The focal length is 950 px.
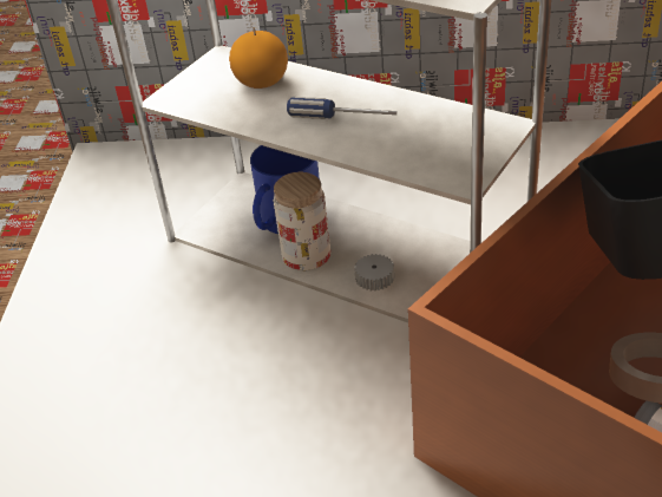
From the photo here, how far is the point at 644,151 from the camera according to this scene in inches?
40.27

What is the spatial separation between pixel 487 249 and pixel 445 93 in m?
0.58

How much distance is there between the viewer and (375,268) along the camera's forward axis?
3.962ft

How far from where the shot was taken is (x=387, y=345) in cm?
113.8

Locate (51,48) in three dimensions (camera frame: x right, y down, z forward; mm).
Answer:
(-416, -297, 1428)

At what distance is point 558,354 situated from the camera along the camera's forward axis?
1.10 metres

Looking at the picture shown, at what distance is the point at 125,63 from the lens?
1.14 m

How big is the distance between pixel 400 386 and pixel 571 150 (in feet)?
1.73

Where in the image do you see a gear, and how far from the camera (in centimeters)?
(374, 272), 120.3 centimeters

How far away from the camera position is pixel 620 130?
106.1cm

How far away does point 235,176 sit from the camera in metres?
1.42

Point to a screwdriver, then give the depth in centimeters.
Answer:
(322, 108), 111.4 centimeters

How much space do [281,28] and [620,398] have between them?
2.350ft

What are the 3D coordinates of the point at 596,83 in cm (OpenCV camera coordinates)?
(40.2, -25.0, 142.6)

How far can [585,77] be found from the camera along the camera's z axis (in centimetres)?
142.1

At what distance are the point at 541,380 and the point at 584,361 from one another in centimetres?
32.0
